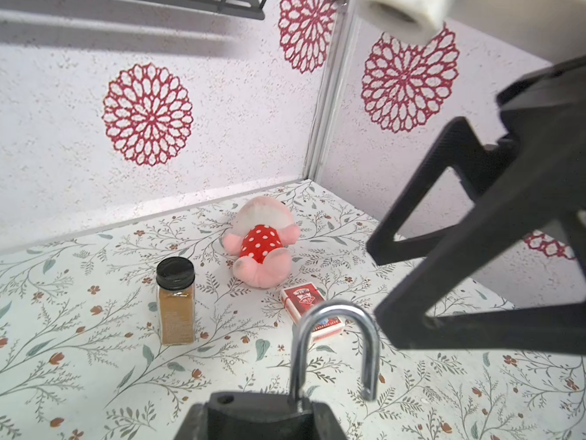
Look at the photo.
> If the arm on the image's left takes whichever of the two is further left, which does it take, the black-lidded jar or the pink plush toy?
The black-lidded jar
> To narrow the gap between the pink plush toy and the black-lidded jar by nudging only the black-lidded jar, which side of the black-lidded jar do you touch, left or right, in the camera's view?
Left
> Of the statements the pink plush toy is nearer or the black-lidded jar is nearer, regarding closeness to the lens, which one is an error?
The pink plush toy is nearer
